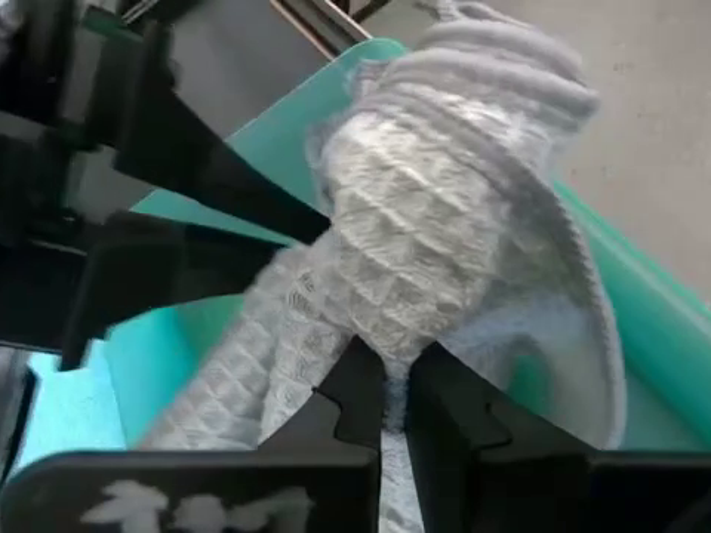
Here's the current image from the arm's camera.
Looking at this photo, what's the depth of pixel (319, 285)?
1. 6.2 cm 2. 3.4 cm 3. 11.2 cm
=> 3
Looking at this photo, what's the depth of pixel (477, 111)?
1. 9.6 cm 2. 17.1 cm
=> 1
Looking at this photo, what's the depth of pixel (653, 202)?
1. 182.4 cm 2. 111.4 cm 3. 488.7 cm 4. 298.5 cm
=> 2
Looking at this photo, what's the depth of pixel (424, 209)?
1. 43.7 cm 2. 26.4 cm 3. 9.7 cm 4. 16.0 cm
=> 3
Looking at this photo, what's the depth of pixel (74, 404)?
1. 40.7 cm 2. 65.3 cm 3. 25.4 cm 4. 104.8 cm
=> 3
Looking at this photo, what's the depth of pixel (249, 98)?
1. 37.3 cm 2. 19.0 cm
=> 1
